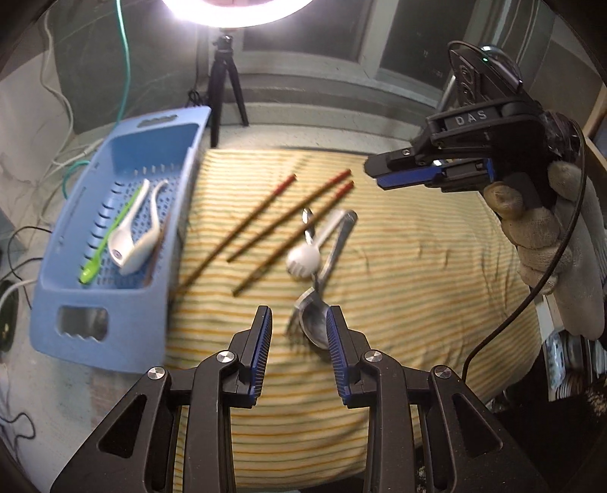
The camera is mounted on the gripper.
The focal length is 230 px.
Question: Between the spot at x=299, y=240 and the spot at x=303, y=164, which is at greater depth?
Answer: The spot at x=303, y=164, by depth.

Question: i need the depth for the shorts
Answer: I can't find the shorts in this picture.

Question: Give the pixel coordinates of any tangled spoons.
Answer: x=315, y=326

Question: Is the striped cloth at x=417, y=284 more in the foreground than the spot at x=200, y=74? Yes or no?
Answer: yes

